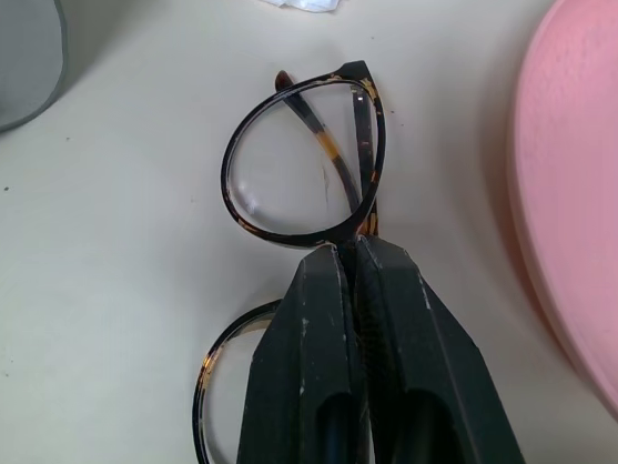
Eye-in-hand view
| distance camera to the spot at pixel (39, 422) | 4 inches |
| range to the spot at pixel (581, 83) | 6 inches |
| the spot at pixel (213, 454) or the spot at pixel (475, 98) farther away | the spot at pixel (475, 98) |
| range to the spot at pixel (50, 459) | 4 inches |
| the spot at pixel (179, 436) camera depth | 4 inches |
| measured depth of the spot at pixel (142, 420) | 4 inches |
